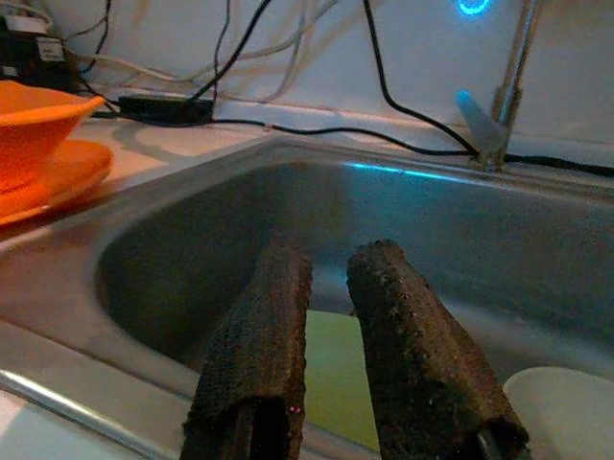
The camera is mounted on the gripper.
The point at 274,158 is it farther from camera than the point at 23,147? Answer yes or no.
Answer:
Yes
What's the range from the camera to the point at 479,77, in centimetres? Digits only.
Answer:
44.1
how far between the point at 479,77 and the point at 23,147
I need it in centimetres. Digits only.
Answer:
44.6
What's the distance between the point at 30,250 and the point at 472,78, in centimetres? Digits only.
Answer:
45.8
The point at 472,78 — depth, in centimetres? Digits only.
Answer:
44.4
Looking at this photo, is the point at 502,229 or the point at 22,177 farther from where the picture was taken?
Answer:
point at 502,229
What's the range from the camera to the point at 30,250, in centimetres? Digits only.
Answer:
20.1
Measure the point at 22,177 to the point at 274,158, straight line. I need it in centimetres. Digits only.
Answer:
24.2
